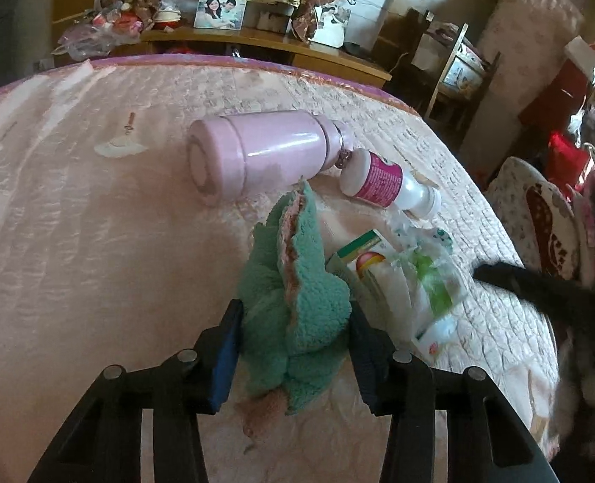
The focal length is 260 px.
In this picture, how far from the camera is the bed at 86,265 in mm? 140
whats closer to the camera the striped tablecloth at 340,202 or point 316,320 Not found
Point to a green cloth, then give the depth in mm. 298,303, 97 millimeters
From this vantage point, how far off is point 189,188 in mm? 209
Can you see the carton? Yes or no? Yes
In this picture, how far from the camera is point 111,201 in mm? 177
